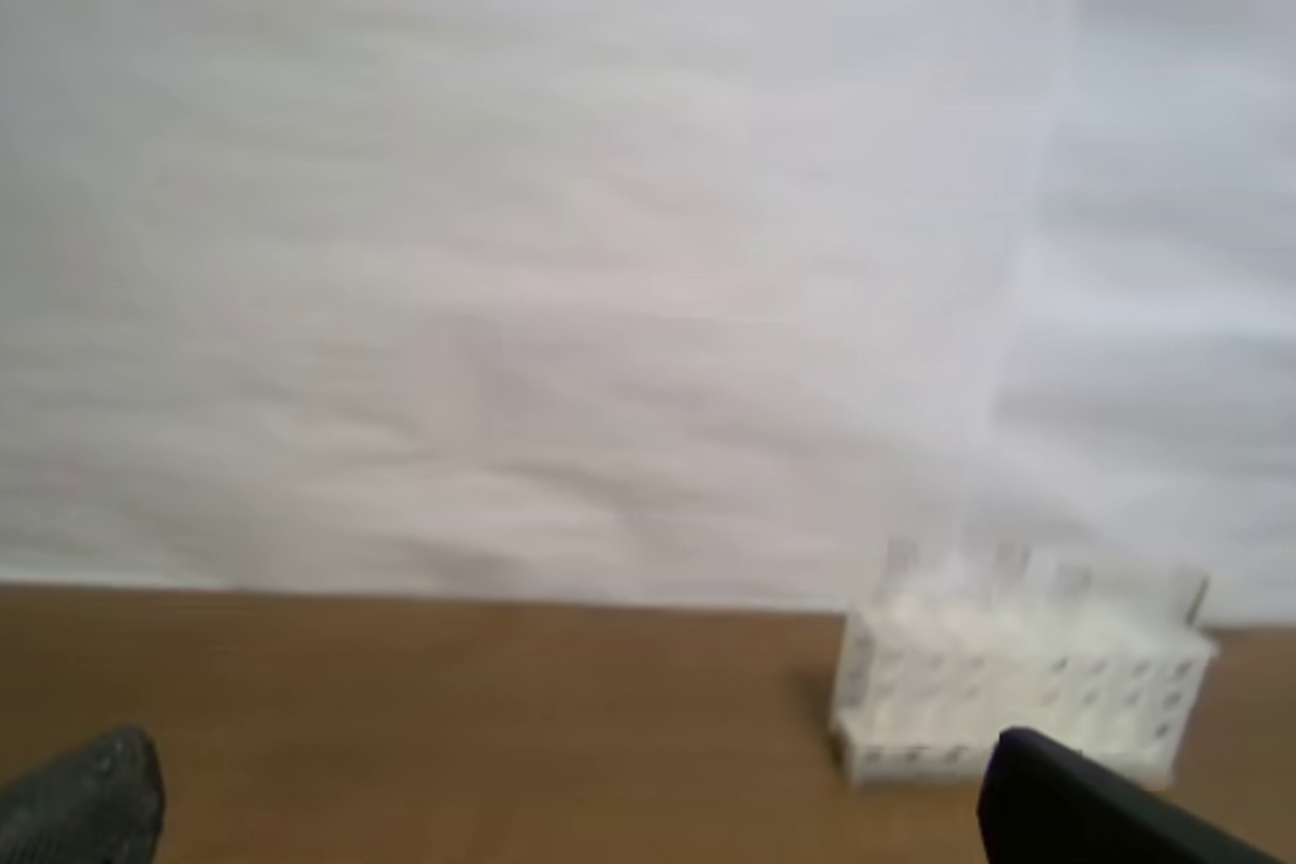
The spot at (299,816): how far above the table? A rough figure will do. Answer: 0 cm.
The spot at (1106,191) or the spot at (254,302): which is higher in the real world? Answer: The spot at (1106,191).
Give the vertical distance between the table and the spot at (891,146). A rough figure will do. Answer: 33 cm.
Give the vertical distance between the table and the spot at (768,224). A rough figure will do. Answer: 28 cm.
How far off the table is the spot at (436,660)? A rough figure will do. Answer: 0 cm.
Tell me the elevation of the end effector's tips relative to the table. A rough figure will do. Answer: 25 cm.
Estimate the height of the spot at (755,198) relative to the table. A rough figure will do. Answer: 30 cm.
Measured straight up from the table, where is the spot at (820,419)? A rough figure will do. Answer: 15 cm.
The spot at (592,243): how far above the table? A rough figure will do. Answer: 27 cm.
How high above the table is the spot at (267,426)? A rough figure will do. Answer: 14 cm.
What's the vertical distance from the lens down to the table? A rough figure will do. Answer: 32 cm.
